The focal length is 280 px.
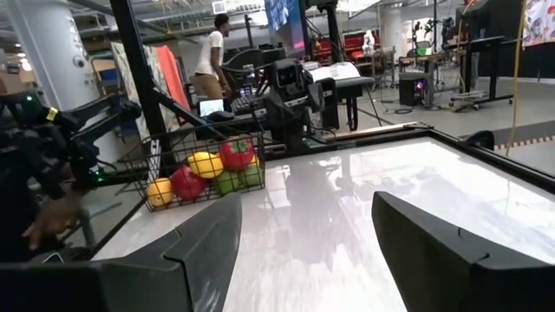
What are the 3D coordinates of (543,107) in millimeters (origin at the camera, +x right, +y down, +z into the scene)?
(3269, -614, 3496)

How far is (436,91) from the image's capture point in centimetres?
463.7

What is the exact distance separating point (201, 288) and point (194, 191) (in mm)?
542

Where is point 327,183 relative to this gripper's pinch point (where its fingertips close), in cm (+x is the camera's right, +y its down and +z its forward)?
(8.2, 3.5, 46.8)

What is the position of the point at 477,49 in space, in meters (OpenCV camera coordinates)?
(2.867, -1.575, 4.099)

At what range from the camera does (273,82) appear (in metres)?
0.587

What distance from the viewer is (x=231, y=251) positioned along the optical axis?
9.1cm

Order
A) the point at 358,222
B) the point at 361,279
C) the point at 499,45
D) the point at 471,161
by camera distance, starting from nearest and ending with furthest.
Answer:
the point at 361,279 < the point at 358,222 < the point at 471,161 < the point at 499,45

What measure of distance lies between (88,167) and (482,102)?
5005mm

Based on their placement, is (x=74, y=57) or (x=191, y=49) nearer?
(x=74, y=57)

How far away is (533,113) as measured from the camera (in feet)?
10.928

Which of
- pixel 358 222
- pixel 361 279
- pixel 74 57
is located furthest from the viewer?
pixel 74 57

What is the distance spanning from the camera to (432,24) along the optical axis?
14.026 feet

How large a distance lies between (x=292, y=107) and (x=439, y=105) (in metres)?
4.515

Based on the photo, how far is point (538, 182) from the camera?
457mm

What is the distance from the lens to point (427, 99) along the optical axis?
4396 mm

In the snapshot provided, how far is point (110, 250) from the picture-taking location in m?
0.449

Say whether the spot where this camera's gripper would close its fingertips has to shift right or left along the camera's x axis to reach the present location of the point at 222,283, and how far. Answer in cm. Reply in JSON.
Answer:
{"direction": "left", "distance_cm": 2.9}

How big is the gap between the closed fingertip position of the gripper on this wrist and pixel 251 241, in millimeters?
337

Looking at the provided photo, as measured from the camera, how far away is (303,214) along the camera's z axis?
0.475 meters

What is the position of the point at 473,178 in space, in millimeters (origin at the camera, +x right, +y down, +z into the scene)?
(352, 39, 513)

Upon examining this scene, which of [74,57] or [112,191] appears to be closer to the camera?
[112,191]

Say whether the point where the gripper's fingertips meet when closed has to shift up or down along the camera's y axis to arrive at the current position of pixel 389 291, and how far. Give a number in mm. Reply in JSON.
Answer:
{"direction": "down", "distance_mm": 127}

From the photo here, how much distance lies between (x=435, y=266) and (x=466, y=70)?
5194 millimetres

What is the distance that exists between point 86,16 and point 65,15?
1698 mm

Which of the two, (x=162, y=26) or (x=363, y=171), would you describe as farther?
(x=162, y=26)

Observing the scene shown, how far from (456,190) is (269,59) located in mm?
449
